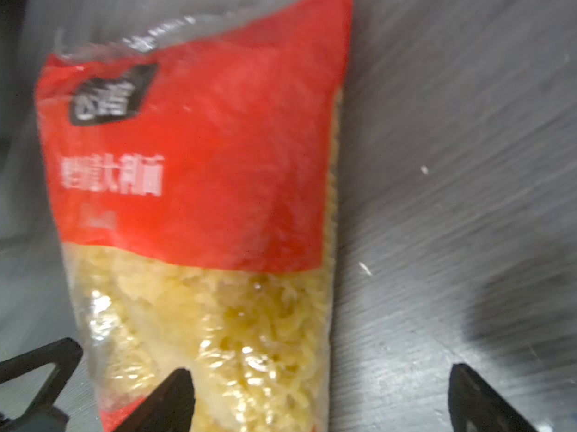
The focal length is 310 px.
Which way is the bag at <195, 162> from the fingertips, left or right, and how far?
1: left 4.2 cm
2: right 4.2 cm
1
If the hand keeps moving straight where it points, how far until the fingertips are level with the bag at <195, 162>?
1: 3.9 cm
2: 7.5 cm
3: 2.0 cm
1
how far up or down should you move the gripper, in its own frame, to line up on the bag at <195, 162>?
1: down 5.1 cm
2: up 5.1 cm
2
